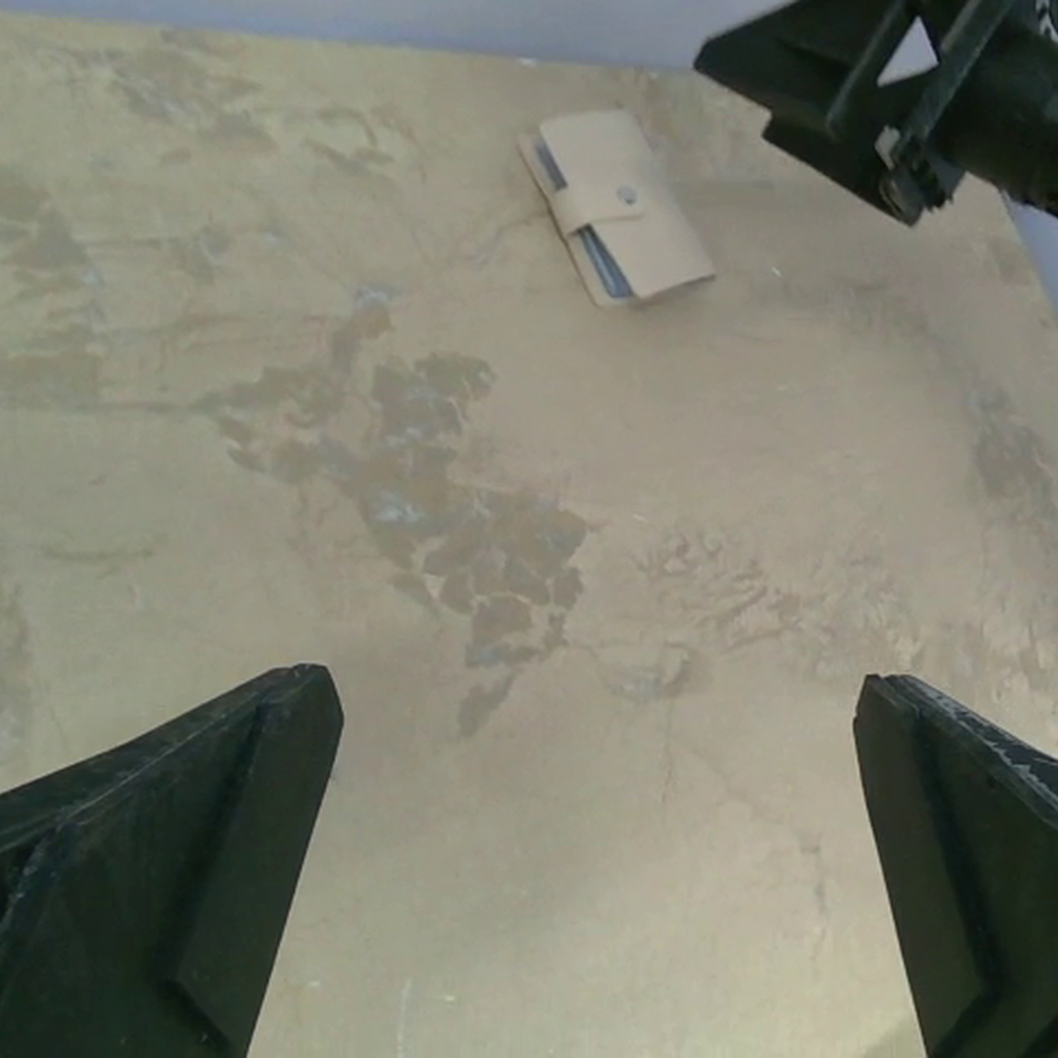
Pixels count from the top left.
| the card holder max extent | 10.7 cm |
